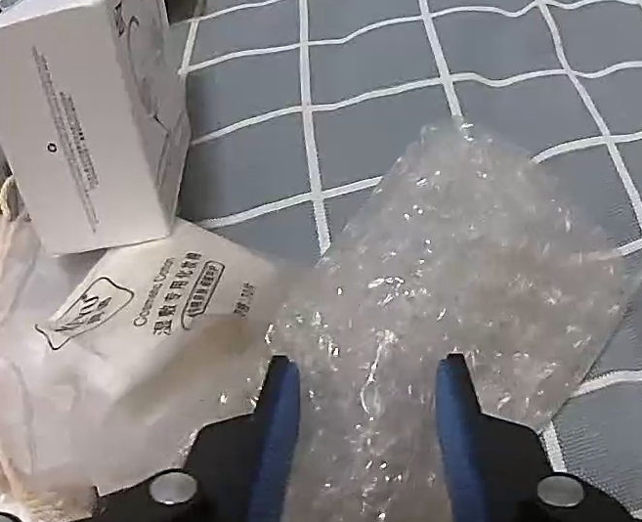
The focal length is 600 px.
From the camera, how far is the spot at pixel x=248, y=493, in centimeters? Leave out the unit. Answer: 8.1
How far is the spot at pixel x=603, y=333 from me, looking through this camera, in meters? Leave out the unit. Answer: 0.144
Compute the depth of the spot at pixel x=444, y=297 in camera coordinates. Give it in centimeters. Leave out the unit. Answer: 15.1
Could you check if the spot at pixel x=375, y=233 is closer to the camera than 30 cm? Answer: yes
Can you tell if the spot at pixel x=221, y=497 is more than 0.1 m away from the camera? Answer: no
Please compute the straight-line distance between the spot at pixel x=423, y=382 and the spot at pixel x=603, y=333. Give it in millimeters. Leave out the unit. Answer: 50
